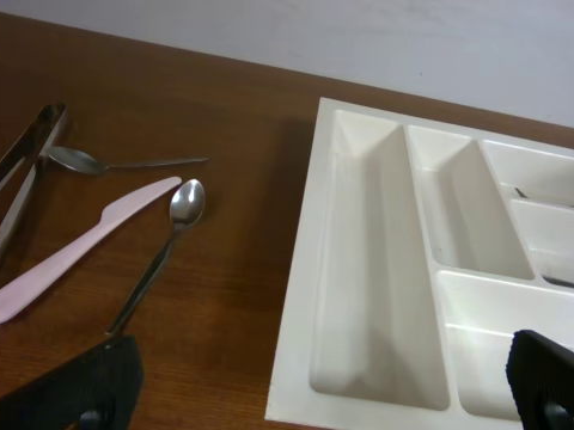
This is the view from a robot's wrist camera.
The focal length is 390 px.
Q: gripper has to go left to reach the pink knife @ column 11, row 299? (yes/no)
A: Yes.
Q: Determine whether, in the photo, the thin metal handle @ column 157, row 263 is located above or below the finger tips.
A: Above.
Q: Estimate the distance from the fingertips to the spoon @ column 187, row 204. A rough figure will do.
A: 24 centimeters.
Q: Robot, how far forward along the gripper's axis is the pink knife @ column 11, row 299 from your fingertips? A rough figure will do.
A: 11 centimeters.
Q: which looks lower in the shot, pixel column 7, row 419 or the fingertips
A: Pixel column 7, row 419.
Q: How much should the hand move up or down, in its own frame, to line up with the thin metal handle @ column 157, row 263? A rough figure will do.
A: Down 8 centimeters.
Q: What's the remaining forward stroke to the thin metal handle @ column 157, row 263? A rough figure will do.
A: 16 centimeters.
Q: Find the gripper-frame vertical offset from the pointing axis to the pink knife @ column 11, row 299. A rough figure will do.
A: Down 7 centimeters.
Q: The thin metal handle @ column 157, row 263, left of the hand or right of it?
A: Left.
